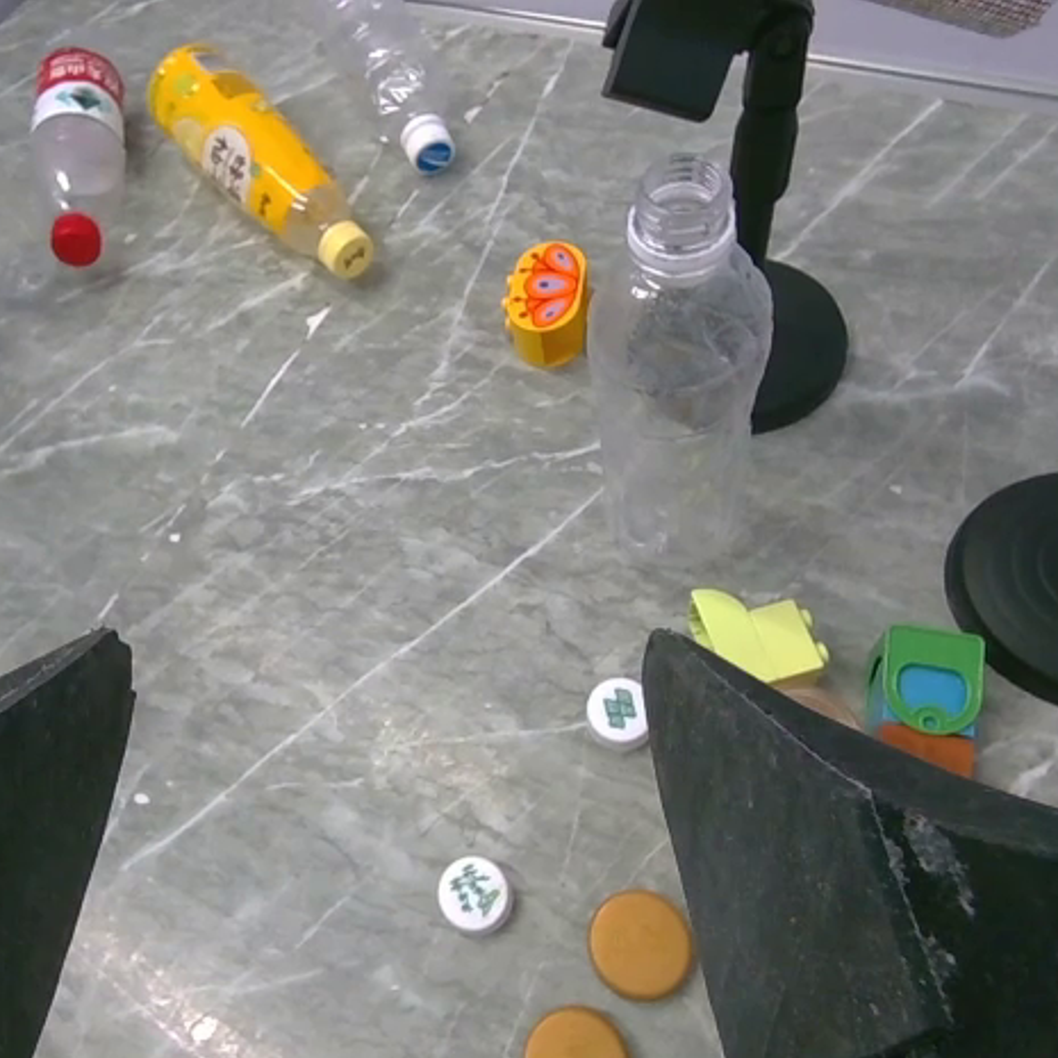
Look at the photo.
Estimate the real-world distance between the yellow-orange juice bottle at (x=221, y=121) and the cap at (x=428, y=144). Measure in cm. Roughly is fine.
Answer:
About 13 cm apart.
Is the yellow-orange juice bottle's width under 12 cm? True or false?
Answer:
True
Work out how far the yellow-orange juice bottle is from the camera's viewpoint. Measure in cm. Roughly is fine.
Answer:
Looks like 56 cm.
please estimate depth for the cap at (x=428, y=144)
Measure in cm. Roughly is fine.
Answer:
57 cm from the camera.
